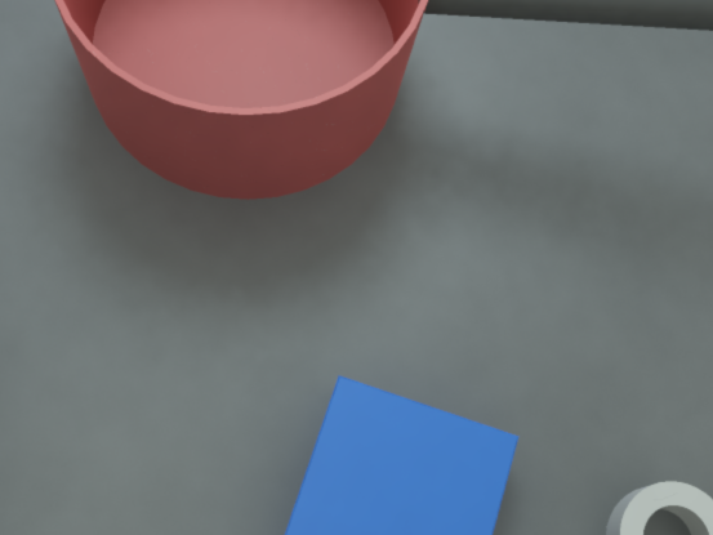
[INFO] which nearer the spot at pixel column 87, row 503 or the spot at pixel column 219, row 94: the spot at pixel column 87, row 503
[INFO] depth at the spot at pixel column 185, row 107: 401 millimeters
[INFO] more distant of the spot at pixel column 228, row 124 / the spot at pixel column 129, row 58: the spot at pixel column 129, row 58
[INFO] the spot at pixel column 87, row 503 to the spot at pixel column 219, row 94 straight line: 213 millimeters
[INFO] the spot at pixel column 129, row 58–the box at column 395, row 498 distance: 263 millimeters
